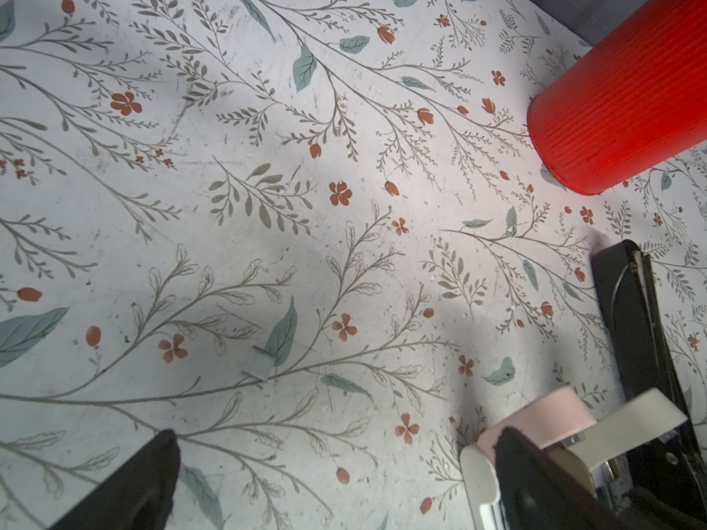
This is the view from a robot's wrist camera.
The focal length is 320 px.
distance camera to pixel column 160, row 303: 15 centimetres
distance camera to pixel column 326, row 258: 19 centimetres
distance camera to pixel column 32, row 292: 13 centimetres
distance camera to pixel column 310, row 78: 22 centimetres
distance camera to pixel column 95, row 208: 15 centimetres
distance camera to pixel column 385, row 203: 22 centimetres
